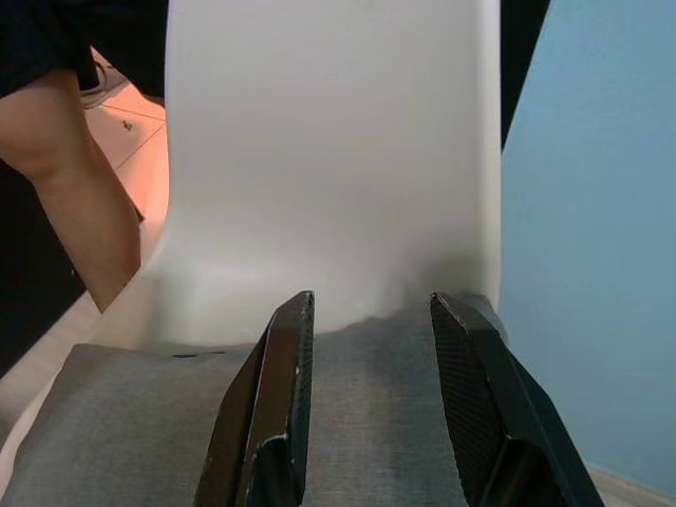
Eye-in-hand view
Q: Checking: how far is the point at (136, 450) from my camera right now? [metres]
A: around 0.273 metres
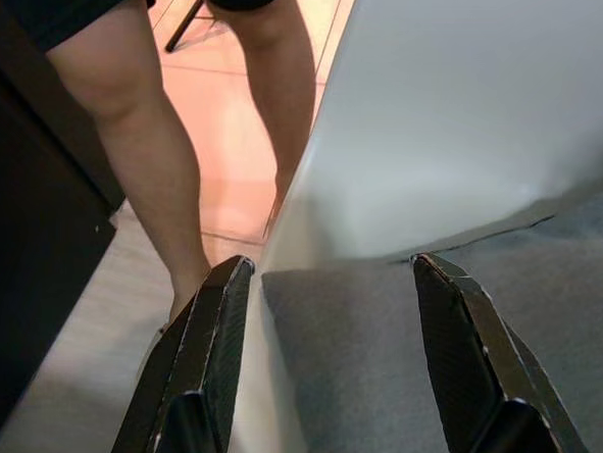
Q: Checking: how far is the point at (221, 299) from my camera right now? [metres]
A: around 0.084 metres
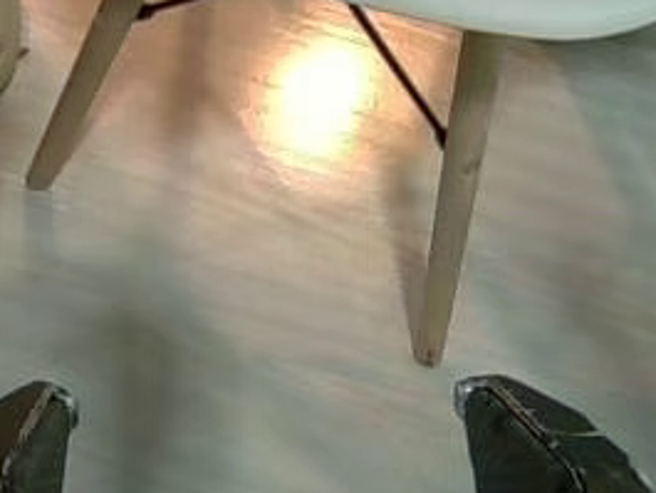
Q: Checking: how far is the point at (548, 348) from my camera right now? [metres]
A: around 0.825 metres
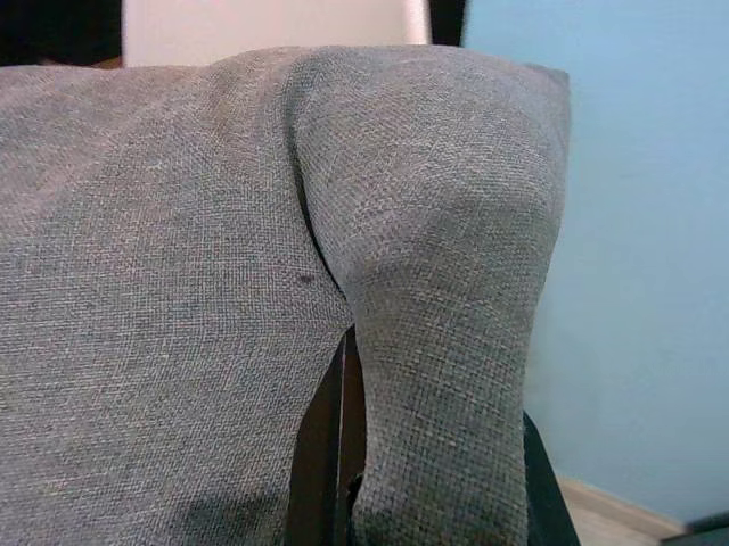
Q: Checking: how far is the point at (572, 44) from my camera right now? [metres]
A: around 0.256 metres
